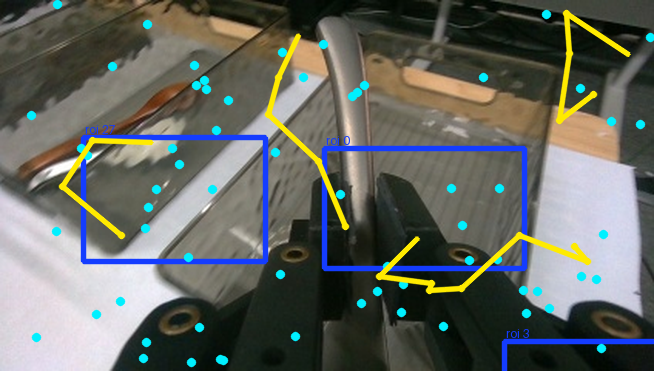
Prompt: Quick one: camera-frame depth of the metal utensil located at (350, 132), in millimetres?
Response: Measured from the camera, the metal utensil located at (350, 132) is 97 mm away.

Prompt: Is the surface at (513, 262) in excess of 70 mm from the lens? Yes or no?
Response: Yes

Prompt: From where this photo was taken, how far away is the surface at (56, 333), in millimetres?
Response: The camera's distance to the surface at (56, 333) comes out to 211 mm.

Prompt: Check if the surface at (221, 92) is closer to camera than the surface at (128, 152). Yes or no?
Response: No

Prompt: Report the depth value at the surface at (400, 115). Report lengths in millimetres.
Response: Relative to the camera, the surface at (400, 115) sits at a depth of 335 mm.

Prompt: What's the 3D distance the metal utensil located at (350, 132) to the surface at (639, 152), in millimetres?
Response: The estimated distance from the surface at (639, 152) to the metal utensil located at (350, 132) is 1466 mm.

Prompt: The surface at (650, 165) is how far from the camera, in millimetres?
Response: The depth at the surface at (650, 165) is 1085 mm.

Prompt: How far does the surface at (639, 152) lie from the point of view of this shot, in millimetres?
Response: The estimated depth of the surface at (639, 152) from the camera is 1121 mm.

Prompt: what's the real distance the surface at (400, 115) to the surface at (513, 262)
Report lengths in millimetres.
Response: The distance from the surface at (400, 115) to the surface at (513, 262) is 200 mm.

